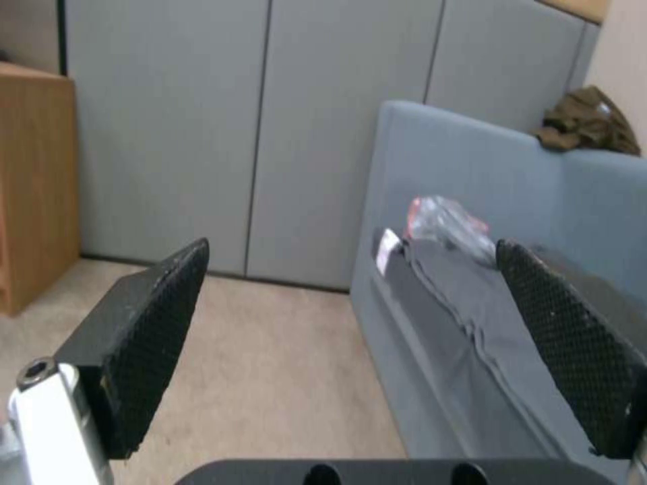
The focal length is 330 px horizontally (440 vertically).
For this image, is the surface at <441, 166> less than 200 centimeters away from the camera?

Yes.

Find the depth of the surface at <398, 42>. I need it in centimeters. A rough figure will do. Tell me briefly.

About 109 centimeters.

Distance of the surface at <439, 188> from the lens (centimeters)? A rough figure will do. Tell me briefly.

Approximately 108 centimeters.

camera to the surface at <472, 372> distance pls
I need it in centimeters. A rough figure will do. Tell me briefly.

Around 51 centimeters.

Find the depth of the surface at <377, 442>. I need it in centimeters. A rough figure will do. Tell me briefly.

Somewhere near 75 centimeters.

Tell me the distance from the viewpoint to the surface at <428, 69>. I need it in centimeters. A rough figure will do. Answer in a sentence.

That's 113 centimeters.

